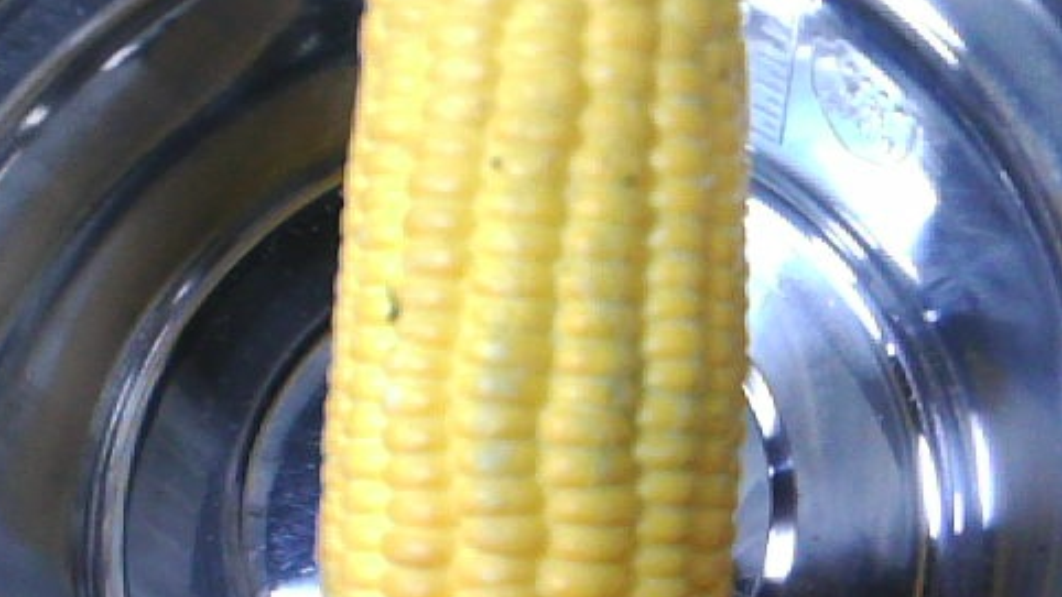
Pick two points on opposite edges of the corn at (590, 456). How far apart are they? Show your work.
Physical size ≈ 4.2 cm
Endpoints: (327, 456), (734, 456)
Size in the image = 734 − 327 = 407 px
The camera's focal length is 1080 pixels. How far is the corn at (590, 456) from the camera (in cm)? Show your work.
Distance from the camera = focal length × physical size ÷ size in the image = 1080 × 4.2 ÷ 407 = 11.1 cm
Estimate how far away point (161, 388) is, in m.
0.249
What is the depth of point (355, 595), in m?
0.109
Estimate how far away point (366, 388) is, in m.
0.109
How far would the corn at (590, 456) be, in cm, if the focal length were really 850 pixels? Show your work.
Distance from the camera = focal length × physical size ÷ size in the image = 850 × 4.2 ÷ 407 = 8.8 cm
